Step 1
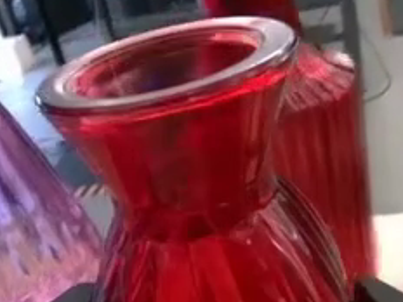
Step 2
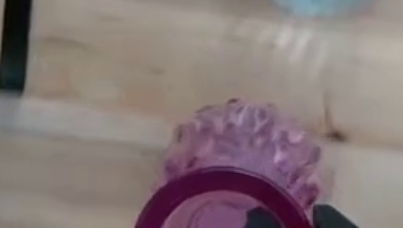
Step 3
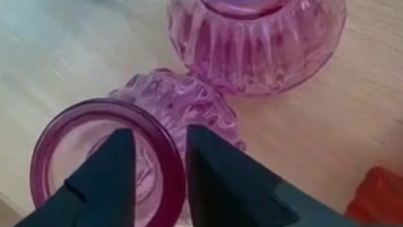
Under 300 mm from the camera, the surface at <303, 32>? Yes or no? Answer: Yes.
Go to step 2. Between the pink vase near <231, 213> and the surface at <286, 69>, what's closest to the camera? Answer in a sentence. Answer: Looking at the pink vase near <231, 213> and the surface at <286, 69>, what sits nearer the lens is the pink vase near <231, 213>.
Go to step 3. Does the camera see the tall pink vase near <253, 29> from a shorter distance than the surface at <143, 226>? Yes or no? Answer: No.
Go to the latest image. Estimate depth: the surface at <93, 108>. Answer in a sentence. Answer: From the lens, the surface at <93, 108> is about 101 mm away.
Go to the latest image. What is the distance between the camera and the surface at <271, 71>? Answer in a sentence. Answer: The surface at <271, 71> appears at a camera distance of 159 mm.
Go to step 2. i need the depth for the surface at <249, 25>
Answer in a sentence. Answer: The surface at <249, 25> lies at roughly 209 mm from the camera.
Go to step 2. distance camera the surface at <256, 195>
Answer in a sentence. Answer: The depth of the surface at <256, 195> is 106 mm.
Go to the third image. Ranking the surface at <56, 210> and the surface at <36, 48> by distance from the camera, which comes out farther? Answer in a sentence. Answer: Looking at the surface at <56, 210> and the surface at <36, 48>, the one further back is the surface at <36, 48>.
